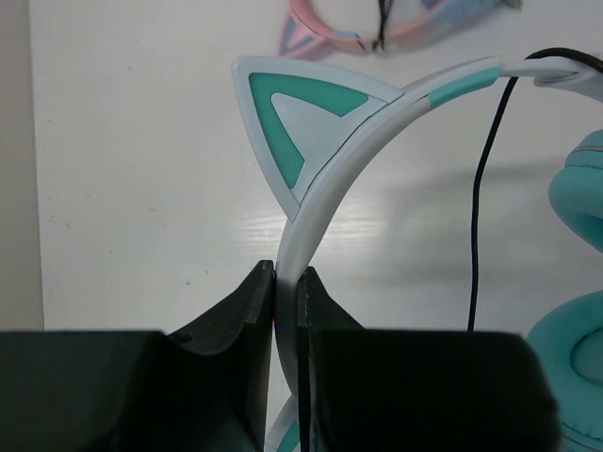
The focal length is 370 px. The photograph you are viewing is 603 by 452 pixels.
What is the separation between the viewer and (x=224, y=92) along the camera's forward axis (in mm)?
387

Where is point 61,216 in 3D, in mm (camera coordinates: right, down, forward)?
(-295, -16, 450)

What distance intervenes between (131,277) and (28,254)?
147 mm

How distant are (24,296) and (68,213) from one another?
11.1cm

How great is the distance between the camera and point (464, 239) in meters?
0.316

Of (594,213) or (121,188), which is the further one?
(121,188)

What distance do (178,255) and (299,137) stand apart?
1.028 ft

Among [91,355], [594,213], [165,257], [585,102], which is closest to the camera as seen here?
[91,355]

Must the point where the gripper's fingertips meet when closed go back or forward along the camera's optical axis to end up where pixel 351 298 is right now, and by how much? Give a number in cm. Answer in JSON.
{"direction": "forward", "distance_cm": 19.4}

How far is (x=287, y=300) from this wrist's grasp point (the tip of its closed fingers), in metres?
0.023

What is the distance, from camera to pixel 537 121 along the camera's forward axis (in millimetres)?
301

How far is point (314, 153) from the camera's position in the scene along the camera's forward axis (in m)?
0.122

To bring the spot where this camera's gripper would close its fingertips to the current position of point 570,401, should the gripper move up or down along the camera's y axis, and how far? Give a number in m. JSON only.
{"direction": "down", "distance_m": 0.056}

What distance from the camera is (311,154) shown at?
0.399 feet

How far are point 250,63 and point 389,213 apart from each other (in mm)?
239

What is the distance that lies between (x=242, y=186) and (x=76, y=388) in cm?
35.3

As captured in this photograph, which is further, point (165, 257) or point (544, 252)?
point (165, 257)

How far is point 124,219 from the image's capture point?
422 millimetres

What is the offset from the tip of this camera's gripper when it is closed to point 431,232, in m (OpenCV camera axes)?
(0.120, -0.014, 0.174)

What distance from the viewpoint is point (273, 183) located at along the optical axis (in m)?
0.123

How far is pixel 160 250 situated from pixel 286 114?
328 millimetres

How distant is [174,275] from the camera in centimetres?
40.0

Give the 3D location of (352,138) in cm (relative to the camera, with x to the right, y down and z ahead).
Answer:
(1.7, -2.9, 12.0)

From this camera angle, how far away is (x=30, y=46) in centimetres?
47.4

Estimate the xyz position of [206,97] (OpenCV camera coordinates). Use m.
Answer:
(-0.101, -0.141, 0.394)

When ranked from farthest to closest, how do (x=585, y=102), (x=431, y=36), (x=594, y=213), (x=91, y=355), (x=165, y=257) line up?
(x=165, y=257) → (x=431, y=36) → (x=585, y=102) → (x=594, y=213) → (x=91, y=355)

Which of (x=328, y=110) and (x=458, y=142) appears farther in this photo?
(x=458, y=142)
